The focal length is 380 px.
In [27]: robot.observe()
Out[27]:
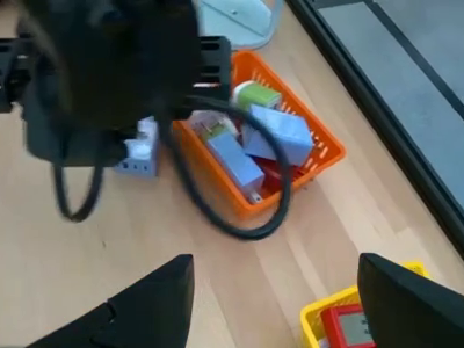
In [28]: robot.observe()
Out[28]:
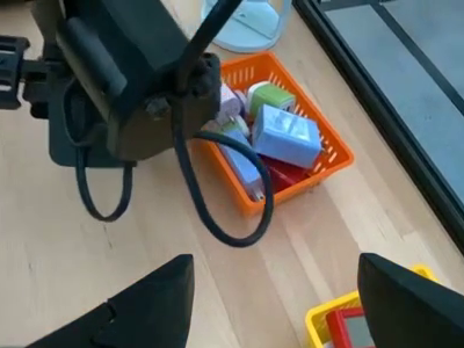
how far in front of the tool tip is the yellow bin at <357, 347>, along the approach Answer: 11.8cm
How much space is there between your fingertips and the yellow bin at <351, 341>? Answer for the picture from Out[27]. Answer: 18.8cm
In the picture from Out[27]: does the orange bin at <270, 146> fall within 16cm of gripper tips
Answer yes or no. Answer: no
